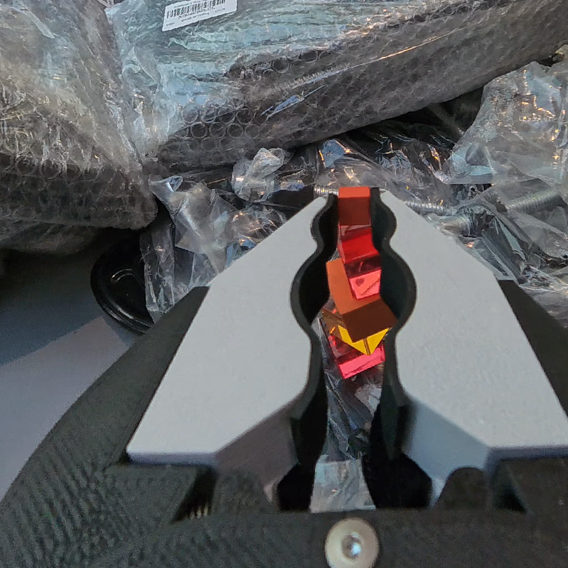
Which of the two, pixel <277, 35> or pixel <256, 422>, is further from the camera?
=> pixel <277, 35>
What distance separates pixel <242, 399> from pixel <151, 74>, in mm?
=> 256
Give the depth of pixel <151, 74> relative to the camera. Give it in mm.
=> 274
